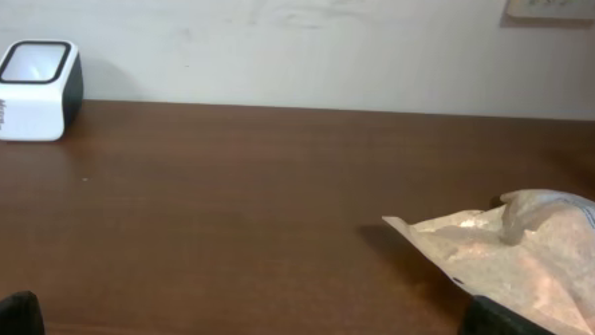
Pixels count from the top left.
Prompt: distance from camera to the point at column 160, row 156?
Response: about 482 mm

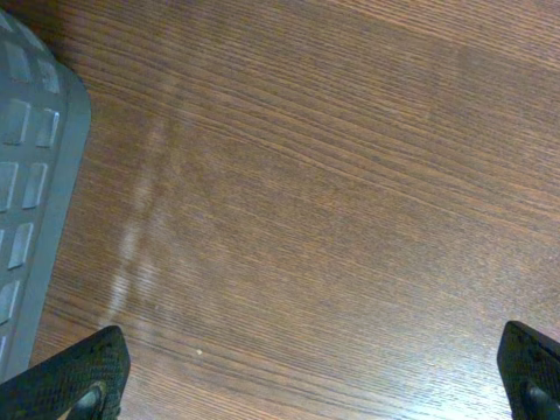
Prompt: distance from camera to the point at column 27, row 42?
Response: about 214 mm

